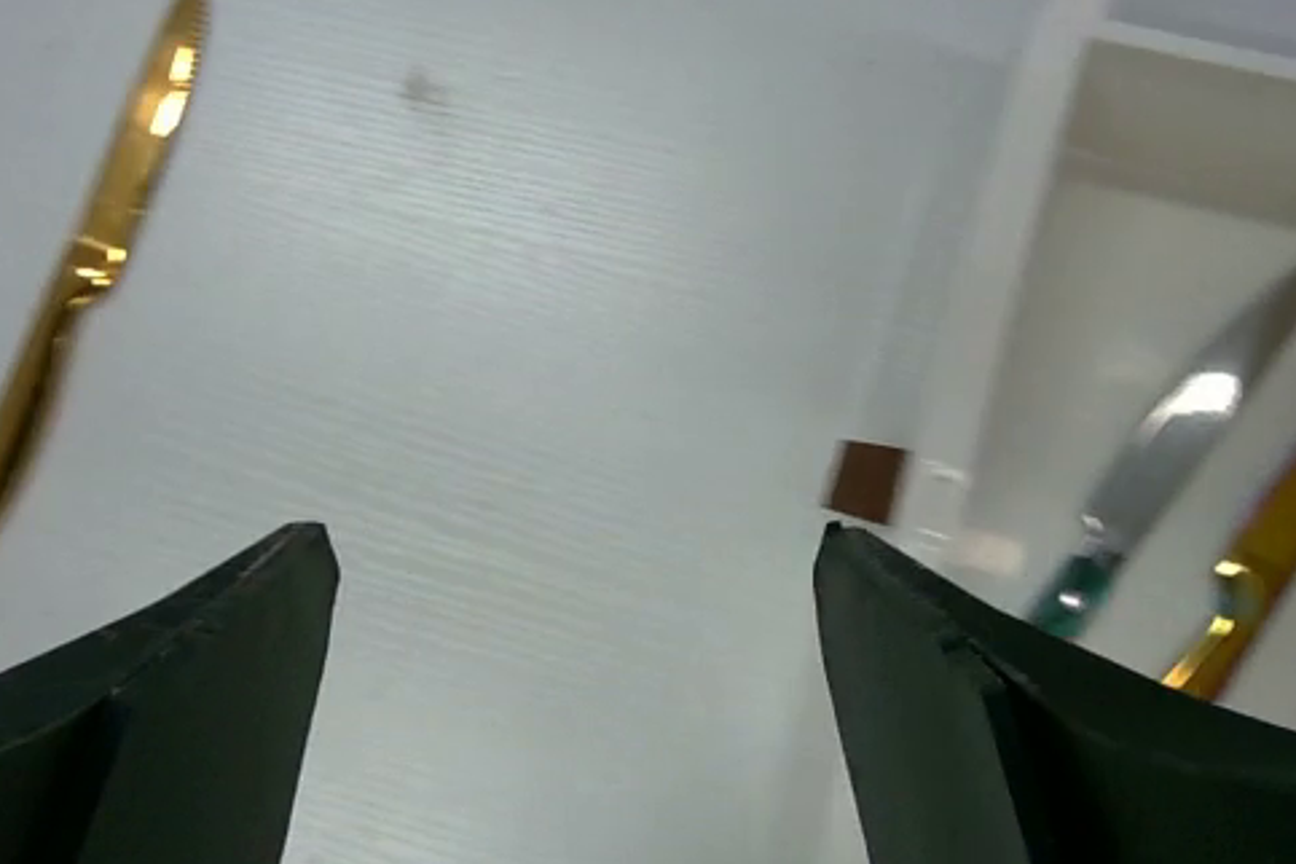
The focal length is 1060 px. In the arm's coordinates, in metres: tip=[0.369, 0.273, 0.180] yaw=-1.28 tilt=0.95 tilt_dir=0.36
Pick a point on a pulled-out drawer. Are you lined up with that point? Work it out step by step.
Pulled-out drawer: pixel (1007, 272)
Spot straight below the gripper: (637, 518)
Error right in the image ≈ 0.092 m
Error up in the image ≈ 0.058 m
Image right, in the arm's axes = (cos(yaw), sin(yaw)) = (cos(-1.28), sin(-1.28)) = (0.287, -0.958)
Image up, in the arm's axes = (-sin(yaw), cos(yaw)) = (0.958, 0.287)
Move = error right × image right + error up × image up = 0.092 × (0.287, -0.958) + 0.058 × (0.958, 0.287) = (0.082, -0.071) m
New position = tip + move = (0.369, 0.273) + (0.082, -0.071) = (0.451, 0.202) m
Length of the move = √(0.082² + (-0.071)²) = 0.108 m
Lined up (within 0.02 m)? 0.108 ≥ 0.02, so no
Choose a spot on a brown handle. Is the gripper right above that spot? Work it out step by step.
Brown handle: pixel (870, 481)
Spot straight below the gripper: (637, 518)
Error right in the image ≈ 0.064 m
Error up in the image ≈ 0.010 m
Image right, in the arm's axes = (cos(yaw), sin(yaw)) = (cos(-1.28), sin(-1.28)) = (0.287, -0.958)
Image up, in the arm's axes = (-sin(yaw), cos(yaw)) = (0.958, 0.287)
Move = error right × image right + error up × image up = 0.064 × (0.287, -0.958) + 0.010 × (0.958, 0.287) = (0.028, -0.058) m
New position = tip + move = (0.369, 0.273) + (0.028, -0.058) = (0.397, 0.215) m
Length of the move = √(0.028² + (-0.058)²) = 0.064 m
Lined up (within 0.02 m)? 0.064 ≥ 0.02, so no
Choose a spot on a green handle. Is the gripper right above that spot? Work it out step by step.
Green handle: pixel (1171, 446)
Spot straight below the gripper: (637, 518)
Error right in the image ≈ 0.156 m
Error up in the image ≈ 0.019 m
Image right, in the arm's axes = (cos(yaw), sin(yaw)) = (cos(-1.28), sin(-1.28)) = (0.287, -0.958)
Image up, in the arm's axes = (-sin(yaw), cos(yaw)) = (0.958, 0.287)
Move = error right × image right + error up × image up = 0.156 × (0.287, -0.958) + 0.019 × (0.958, 0.287) = (0.063, -0.144) m
New position = tip + move = (0.369, 0.273) + (0.063, -0.144) = (0.432, 0.129) m
Length of the move = √(0.063² + (-0.144)²) = 0.157 m
Lined up (within 0.02 m)? 0.157 ≥ 0.02, so no
